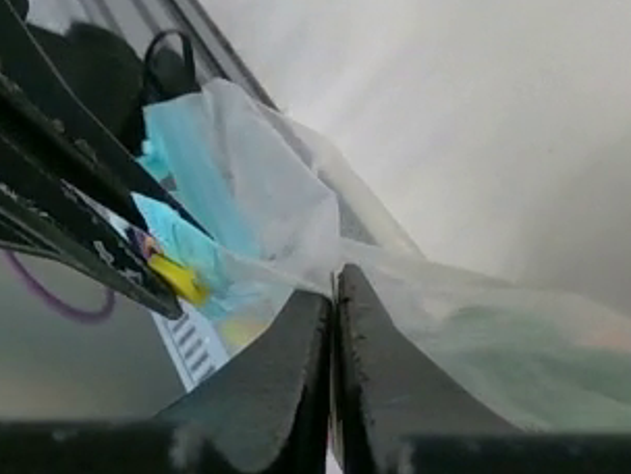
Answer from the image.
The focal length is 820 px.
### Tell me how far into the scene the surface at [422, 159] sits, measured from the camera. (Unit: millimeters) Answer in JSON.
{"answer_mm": 447}

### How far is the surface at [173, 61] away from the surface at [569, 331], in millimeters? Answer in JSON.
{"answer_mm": 347}

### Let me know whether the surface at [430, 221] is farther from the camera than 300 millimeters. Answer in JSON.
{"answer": true}

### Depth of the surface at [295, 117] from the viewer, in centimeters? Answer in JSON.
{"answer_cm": 51.5}

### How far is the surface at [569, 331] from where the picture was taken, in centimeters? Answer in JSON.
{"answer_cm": 36.9}

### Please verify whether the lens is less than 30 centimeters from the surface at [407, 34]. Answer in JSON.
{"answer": false}

